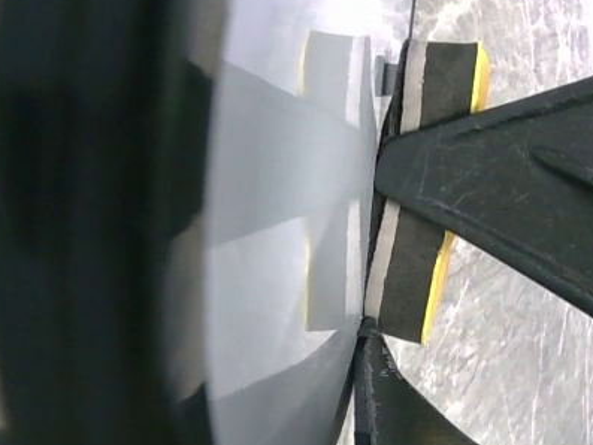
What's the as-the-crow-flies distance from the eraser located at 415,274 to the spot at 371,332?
0.018 metres.

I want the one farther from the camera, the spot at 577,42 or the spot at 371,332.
The spot at 577,42.

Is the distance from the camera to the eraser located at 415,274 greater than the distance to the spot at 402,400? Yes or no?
Yes.

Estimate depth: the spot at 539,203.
0.117 metres.

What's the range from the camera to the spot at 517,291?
0.520 metres.

